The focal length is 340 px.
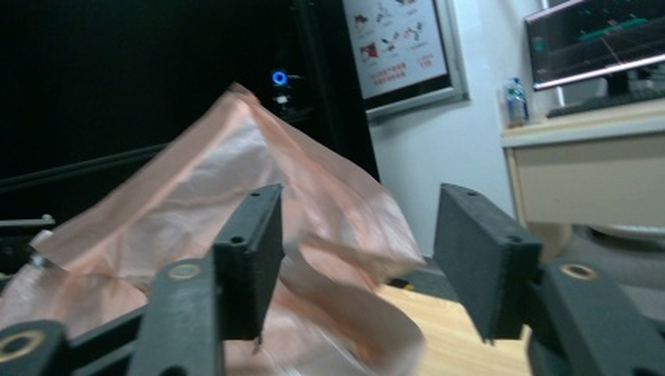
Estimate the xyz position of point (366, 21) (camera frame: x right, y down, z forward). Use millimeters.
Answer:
(173, -827, 1686)

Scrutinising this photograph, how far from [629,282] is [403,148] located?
1127 millimetres

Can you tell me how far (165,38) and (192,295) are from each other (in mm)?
1565

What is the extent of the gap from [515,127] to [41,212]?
180.0 centimetres

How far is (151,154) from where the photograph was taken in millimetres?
1275

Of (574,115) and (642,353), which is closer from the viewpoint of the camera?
(642,353)

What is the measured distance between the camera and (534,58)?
1.618m

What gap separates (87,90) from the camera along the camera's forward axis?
118.5 centimetres

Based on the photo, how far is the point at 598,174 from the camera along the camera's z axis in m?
1.256

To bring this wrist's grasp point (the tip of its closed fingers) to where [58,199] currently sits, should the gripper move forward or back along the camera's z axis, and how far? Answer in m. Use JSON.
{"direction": "forward", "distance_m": 1.011}

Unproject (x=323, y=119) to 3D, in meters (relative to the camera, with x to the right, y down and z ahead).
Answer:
(-0.038, -0.341, 1.718)

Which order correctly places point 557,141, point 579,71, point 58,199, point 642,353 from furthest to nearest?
point 579,71, point 557,141, point 58,199, point 642,353

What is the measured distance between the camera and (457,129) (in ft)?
5.172

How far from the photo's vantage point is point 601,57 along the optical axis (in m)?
1.434

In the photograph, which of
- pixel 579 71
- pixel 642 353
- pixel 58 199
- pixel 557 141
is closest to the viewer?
pixel 642 353

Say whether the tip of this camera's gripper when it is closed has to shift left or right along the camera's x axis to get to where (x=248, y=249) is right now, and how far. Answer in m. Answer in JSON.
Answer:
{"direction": "left", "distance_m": 0.026}

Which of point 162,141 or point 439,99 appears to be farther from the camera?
point 439,99

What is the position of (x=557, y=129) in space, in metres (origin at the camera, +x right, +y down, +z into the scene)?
(0.862, -0.223, 1.291)

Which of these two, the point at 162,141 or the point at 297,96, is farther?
the point at 297,96

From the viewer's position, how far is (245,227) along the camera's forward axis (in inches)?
3.10

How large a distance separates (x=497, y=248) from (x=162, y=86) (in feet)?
4.957

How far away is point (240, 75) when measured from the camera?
1.545 metres

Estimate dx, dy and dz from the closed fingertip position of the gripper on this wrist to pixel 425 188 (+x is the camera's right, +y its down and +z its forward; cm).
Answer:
(49.0, 0.0, 169.0)

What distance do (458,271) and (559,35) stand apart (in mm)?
1876

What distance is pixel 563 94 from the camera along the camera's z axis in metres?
1.887

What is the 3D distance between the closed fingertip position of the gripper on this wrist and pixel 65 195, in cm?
136.3

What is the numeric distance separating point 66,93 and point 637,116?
191.2 centimetres
